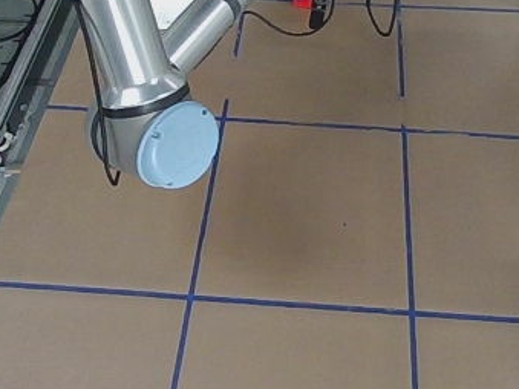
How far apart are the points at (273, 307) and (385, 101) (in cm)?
53.2
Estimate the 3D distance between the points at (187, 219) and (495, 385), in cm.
62.6
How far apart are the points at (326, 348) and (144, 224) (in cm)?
42.2
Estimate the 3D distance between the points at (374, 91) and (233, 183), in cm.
39.5
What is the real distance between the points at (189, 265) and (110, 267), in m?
0.147
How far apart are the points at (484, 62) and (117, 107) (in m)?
0.954
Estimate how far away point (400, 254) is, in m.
1.067
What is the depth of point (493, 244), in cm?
108.6
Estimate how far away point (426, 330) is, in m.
0.990
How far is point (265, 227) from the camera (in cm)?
110.6
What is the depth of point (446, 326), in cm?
99.5
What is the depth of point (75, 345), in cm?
97.8
